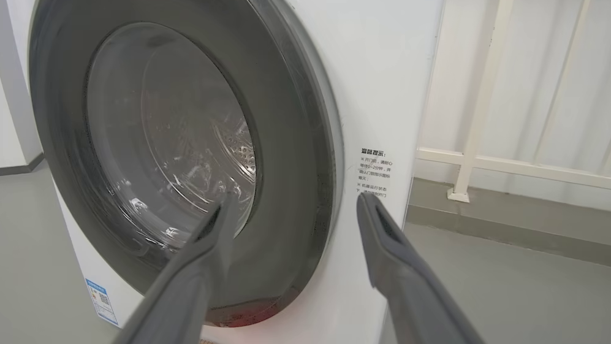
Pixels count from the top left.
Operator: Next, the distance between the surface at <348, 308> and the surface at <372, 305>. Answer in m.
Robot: Around 0.031 metres, point to point.
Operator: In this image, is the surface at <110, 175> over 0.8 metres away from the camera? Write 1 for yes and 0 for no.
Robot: 0
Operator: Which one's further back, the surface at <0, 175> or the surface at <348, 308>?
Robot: That's the surface at <0, 175>.
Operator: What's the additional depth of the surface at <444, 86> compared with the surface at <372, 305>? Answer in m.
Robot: 0.803 metres farther.
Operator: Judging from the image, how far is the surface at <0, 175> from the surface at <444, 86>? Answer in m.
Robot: Around 2.123 metres, point to point.
